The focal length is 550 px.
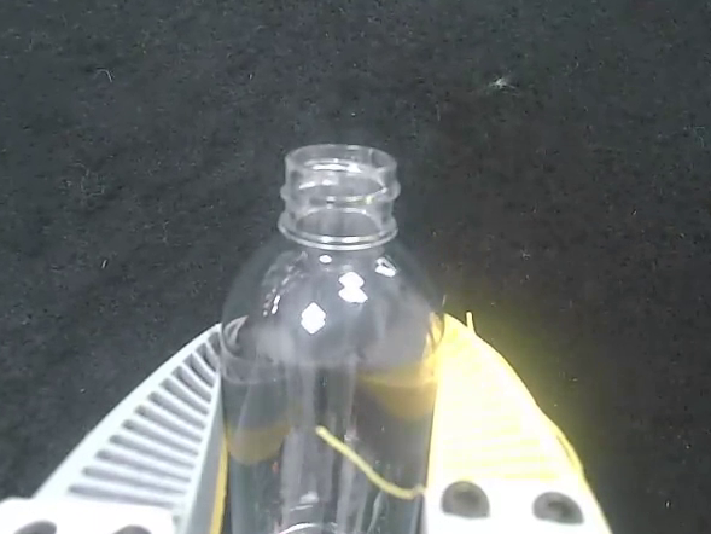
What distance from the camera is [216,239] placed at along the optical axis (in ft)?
0.672

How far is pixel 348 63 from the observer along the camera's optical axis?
0.248 meters

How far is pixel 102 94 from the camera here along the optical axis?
0.218 meters

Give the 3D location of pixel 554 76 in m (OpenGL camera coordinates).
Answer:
(0.096, 0.092, -0.268)

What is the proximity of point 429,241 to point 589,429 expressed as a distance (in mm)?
90

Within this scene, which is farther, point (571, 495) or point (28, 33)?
point (28, 33)

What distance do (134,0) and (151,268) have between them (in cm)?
12.9

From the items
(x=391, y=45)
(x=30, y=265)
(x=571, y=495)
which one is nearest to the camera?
(x=571, y=495)

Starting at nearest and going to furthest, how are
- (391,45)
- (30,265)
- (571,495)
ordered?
(571,495), (30,265), (391,45)

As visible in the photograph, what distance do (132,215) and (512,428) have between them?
0.159 m

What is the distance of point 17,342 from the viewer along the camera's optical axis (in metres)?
0.179

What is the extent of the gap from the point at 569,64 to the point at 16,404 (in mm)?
275

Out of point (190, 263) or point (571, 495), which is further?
point (190, 263)

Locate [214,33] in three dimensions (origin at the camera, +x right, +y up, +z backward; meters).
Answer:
(-0.063, 0.104, -0.240)

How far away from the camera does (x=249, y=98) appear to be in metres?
0.231

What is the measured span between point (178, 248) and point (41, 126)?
0.074 meters

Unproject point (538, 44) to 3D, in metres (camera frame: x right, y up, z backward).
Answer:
(0.090, 0.110, -0.274)

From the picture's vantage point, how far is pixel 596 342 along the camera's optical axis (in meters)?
0.220

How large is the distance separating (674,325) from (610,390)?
43mm

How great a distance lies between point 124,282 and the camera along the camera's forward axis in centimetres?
19.3

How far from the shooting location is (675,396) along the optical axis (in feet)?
0.714

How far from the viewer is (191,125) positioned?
0.725ft

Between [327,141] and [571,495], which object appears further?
[327,141]
